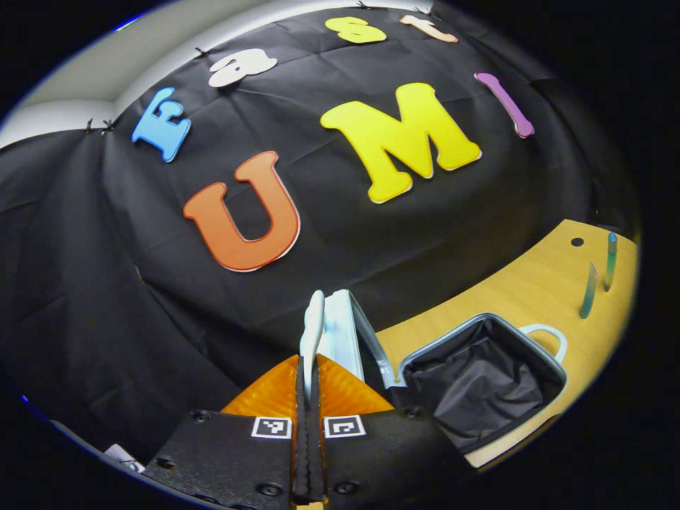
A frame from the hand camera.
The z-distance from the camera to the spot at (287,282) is 56.9 cm.
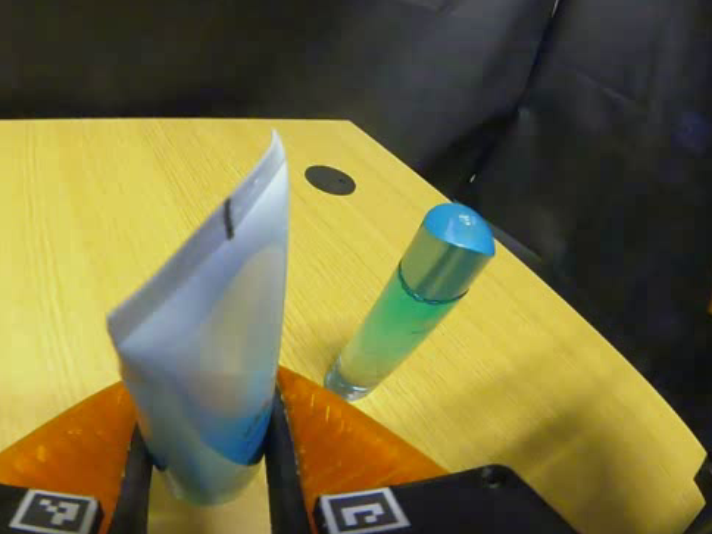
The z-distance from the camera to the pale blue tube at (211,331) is 8.0 cm.
